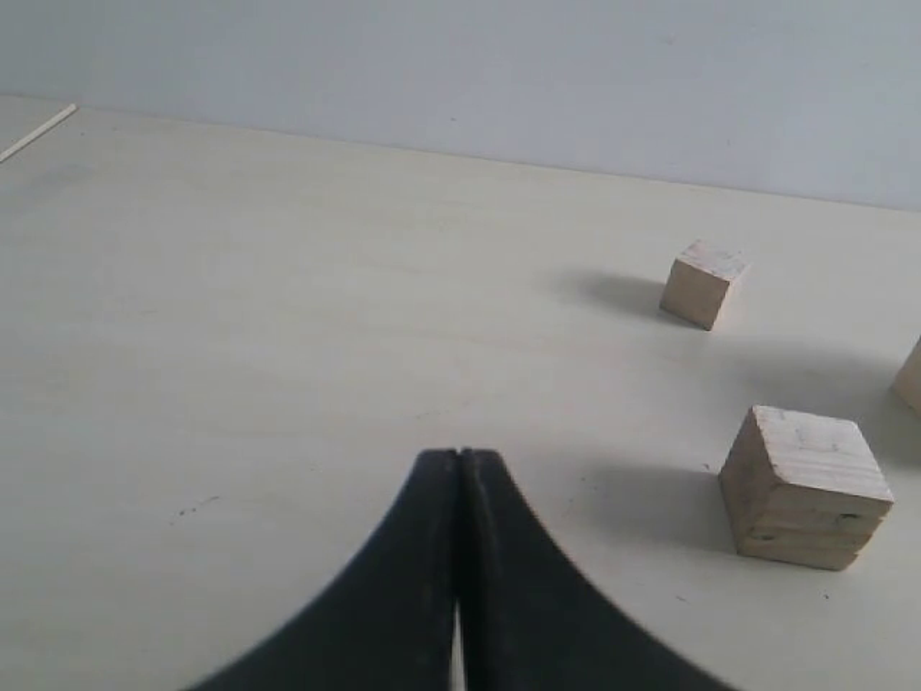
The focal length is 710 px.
### Sorting detections by x ascending, would the grained light-wood cube at pixel <808, 497> come before or after an object sitting exactly at the image centre?
(1) before
(2) after
2

### If a loop walks image rows from top to bottom, which of the small pale wooden cube at pixel <705, 274> or the grained light-wood cube at pixel <808, 497> does it hit last?
(1) the grained light-wood cube
(2) the small pale wooden cube
1

### If the small pale wooden cube at pixel <705, 274> and the grained light-wood cube at pixel <808, 497> swapped places, would the small pale wooden cube at pixel <705, 274> end up farther from the camera than it is now?
(1) yes
(2) no
2

### If the grained light-wood cube at pixel <808, 497> and the small pale wooden cube at pixel <705, 274> were towed in a line straight toward the camera, would the small pale wooden cube at pixel <705, 274> be in front?
(1) no
(2) yes
1

### Which way should the camera pan to push the grained light-wood cube at pixel <808, 497> further from the centre of the view, left or right?
(1) right
(2) left
2

